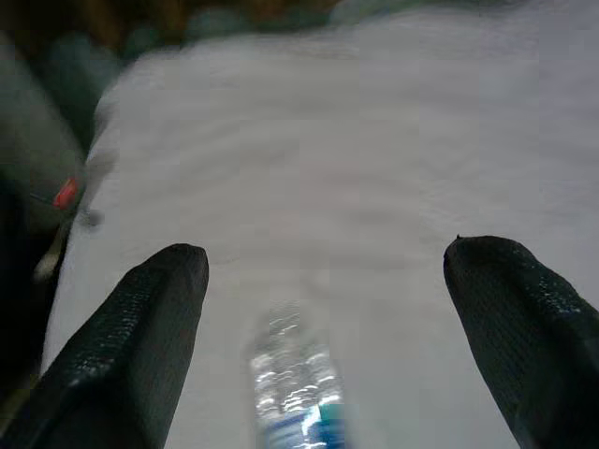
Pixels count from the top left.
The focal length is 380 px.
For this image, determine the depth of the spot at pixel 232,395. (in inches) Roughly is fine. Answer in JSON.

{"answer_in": 12}

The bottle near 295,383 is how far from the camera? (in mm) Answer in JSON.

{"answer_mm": 315}

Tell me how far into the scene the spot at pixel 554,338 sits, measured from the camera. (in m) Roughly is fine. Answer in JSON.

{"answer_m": 0.06}

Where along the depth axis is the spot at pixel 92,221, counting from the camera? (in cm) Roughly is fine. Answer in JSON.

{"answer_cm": 51}

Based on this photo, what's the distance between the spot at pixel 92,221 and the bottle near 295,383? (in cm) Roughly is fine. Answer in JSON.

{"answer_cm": 36}

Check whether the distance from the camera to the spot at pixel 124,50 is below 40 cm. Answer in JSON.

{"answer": false}

